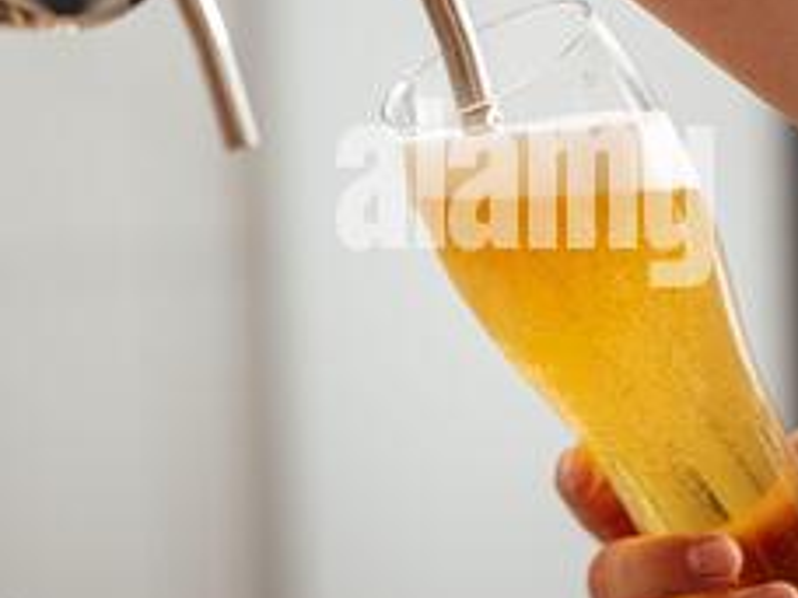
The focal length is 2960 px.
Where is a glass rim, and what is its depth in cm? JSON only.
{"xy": [484, 29], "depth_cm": 90.9}
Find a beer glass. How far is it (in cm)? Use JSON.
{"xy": [624, 309], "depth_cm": 87.4}
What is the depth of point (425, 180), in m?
0.863
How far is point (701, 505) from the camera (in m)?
0.931
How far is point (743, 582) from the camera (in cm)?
93.4
